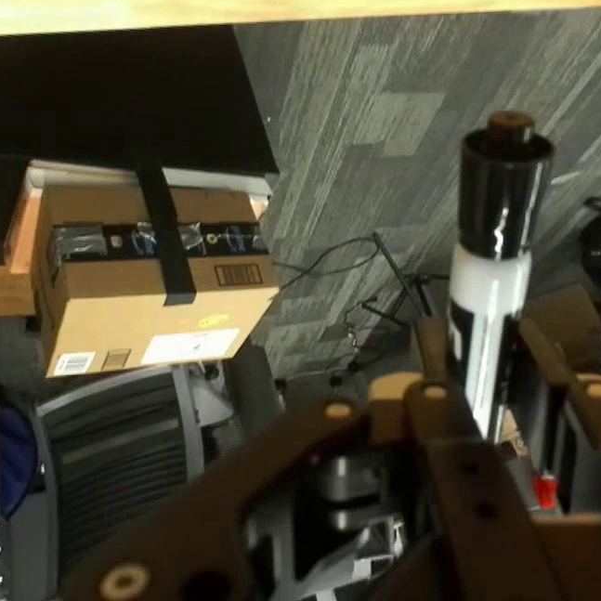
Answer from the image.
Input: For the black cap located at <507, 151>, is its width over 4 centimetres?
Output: no
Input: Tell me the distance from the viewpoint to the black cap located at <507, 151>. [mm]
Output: 133
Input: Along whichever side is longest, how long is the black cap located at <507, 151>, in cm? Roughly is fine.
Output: 3
